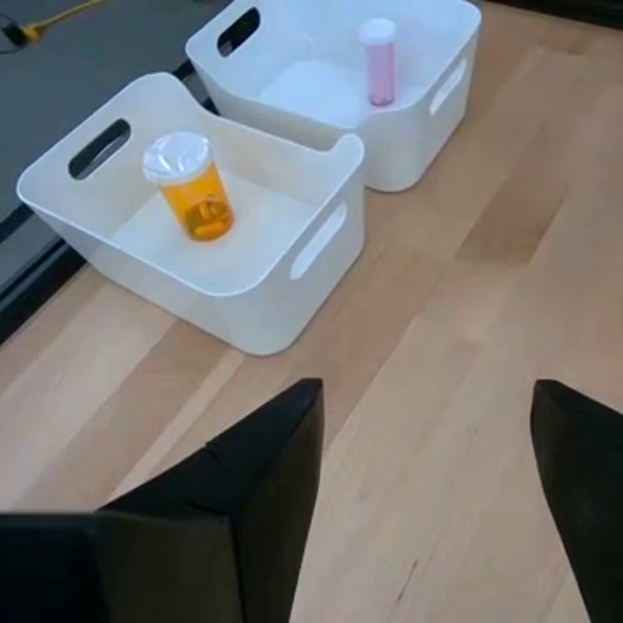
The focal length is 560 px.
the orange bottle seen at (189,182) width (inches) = 1.6
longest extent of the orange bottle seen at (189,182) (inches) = 3.0
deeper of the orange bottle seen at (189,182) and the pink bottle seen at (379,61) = pink bottle
